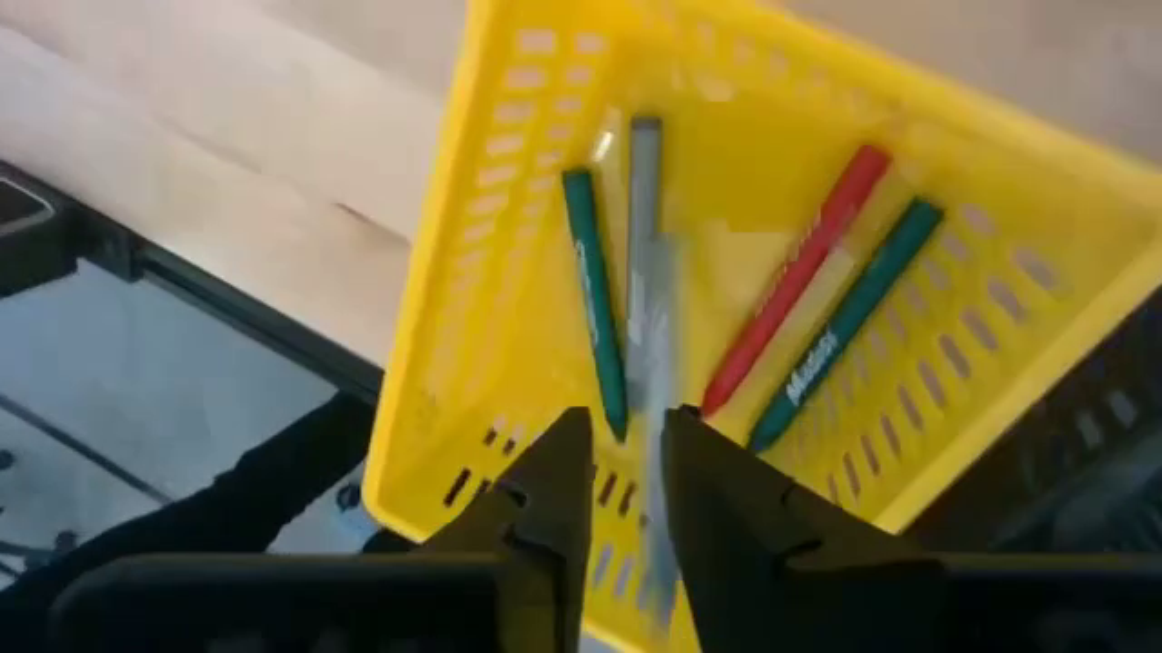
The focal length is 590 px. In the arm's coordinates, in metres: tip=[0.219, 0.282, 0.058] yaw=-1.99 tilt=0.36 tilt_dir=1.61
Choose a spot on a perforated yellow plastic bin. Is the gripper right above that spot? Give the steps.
Perforated yellow plastic bin: at (1017, 381)
Where the gripper would land: (692, 283)
Error right in the image ≈ 0.062 m
Error up in the image ≈ 0.016 m, after correcting for the viewing angle (in raw pixels, the point is below the landing spot)
Image right, in the arm's axes = (cos(yaw), sin(yaw)) = (cos(-1.99), sin(-1.99)) = (-0.407, -0.913)
Image up, in the arm's axes = (-sin(yaw), cos(yaw)) = (0.913, -0.407)
Move = error right × image right + error up × image up = 0.062 × (-0.407, -0.913) + 0.016 × (0.913, -0.407) = (-0.011, -0.063) m
Target = tip + move = (0.219, 0.282) + (-0.011, -0.063) = (0.208, 0.219) m
Length of the move = √((-0.011)² + (-0.063)²) = 0.064 m
Lined up (within 0.02 m)? 0.064 ≥ 0.02, so no
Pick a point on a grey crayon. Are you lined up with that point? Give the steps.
Grey crayon: at (656, 274)
Where the gripper would land: (692, 283)
Error right in the image ≈ -0.009 m
Error up in the image ≈ 0.004 m
Image right, in the arm's axes = (cos(yaw), sin(yaw)) = (cos(-1.99), sin(-1.99)) = (-0.407, -0.913)
Image up, in the arm's axes = (-sin(yaw), cos(yaw)) = (0.913, -0.407)
Move = error right × image right + error up × image up = -0.009 × (-0.407, -0.913) + 0.004 × (0.913, -0.407) = (0.007, 0.007) m
Target = tip + move = (0.219, 0.282) + (0.007, 0.007) = (0.226, 0.289) m
Length of the move = √(0.007² + 0.007²) = 0.010 m
Lined up (within 0.02 m)? 0.010 < 0.02, so yes
